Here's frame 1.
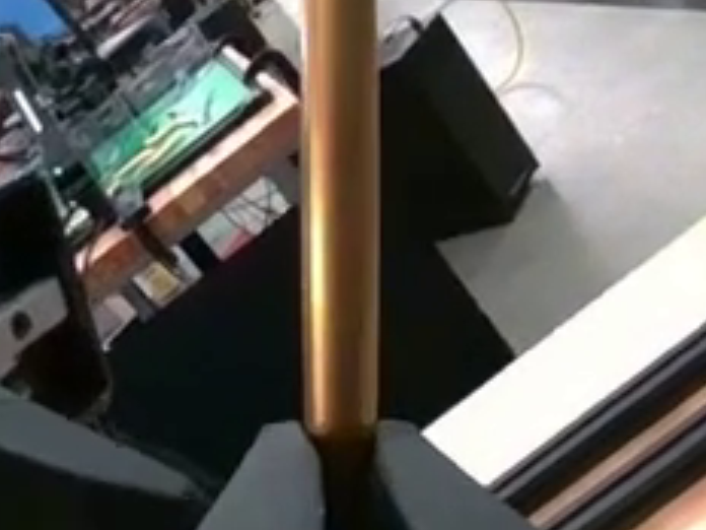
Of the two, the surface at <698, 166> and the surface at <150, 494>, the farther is the surface at <698, 166>.
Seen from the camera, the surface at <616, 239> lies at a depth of 7.8 ft.
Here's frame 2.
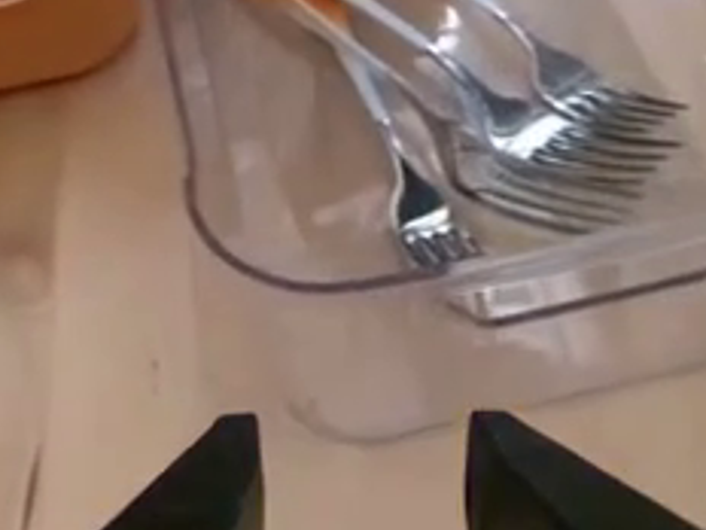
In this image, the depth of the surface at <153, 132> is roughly 1.1 ft.
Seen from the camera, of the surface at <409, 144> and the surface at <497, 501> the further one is the surface at <409, 144>.
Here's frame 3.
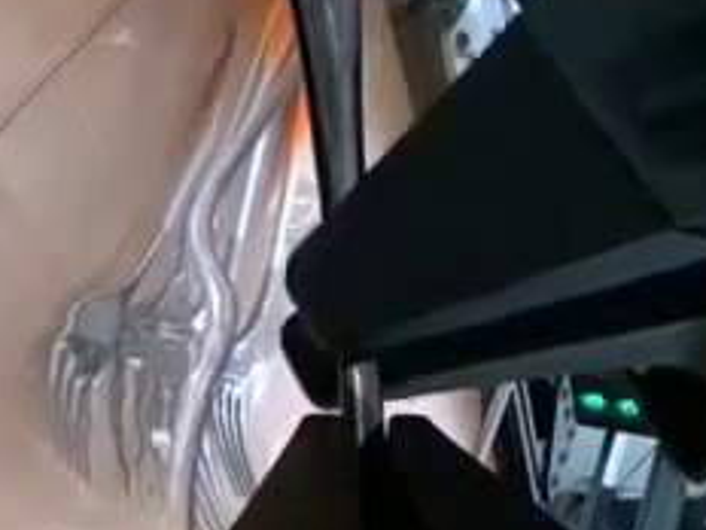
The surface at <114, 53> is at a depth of 0.9 ft.
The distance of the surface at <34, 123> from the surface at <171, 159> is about 0.2 ft.
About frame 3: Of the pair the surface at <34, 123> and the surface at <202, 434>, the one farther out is the surface at <202, 434>.
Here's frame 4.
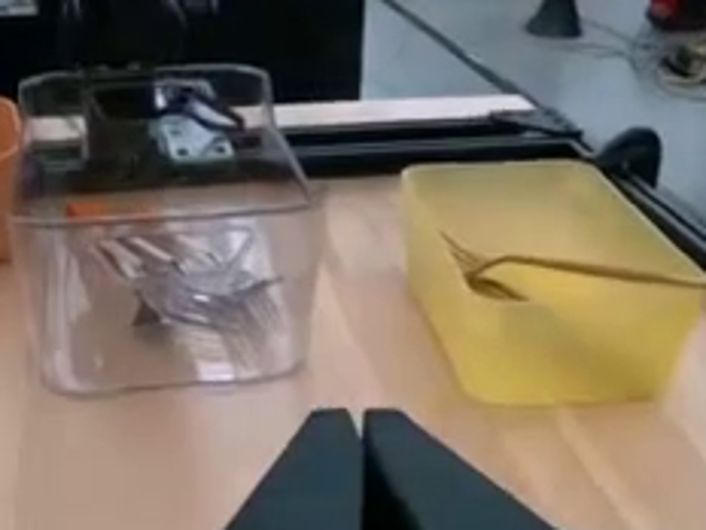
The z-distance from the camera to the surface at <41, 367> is 1.7 ft.
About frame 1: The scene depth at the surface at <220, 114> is 7.0 ft.
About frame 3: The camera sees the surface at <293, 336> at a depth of 0.4 ft.
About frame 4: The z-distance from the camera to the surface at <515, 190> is 2.1 ft.
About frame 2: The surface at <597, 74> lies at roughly 1.2 ft from the camera.
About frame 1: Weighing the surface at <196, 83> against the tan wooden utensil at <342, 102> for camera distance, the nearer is the tan wooden utensil at <342, 102>.
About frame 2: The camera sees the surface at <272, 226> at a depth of 1.1 ft.
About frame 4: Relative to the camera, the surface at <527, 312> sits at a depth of 1.6 ft.
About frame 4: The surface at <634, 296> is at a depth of 1.6 ft.
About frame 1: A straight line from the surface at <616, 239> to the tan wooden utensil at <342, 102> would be 7.8 ft long.
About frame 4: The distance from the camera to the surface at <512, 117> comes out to 2.9 ft.
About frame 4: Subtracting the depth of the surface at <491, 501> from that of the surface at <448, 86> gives 12.1 ft.
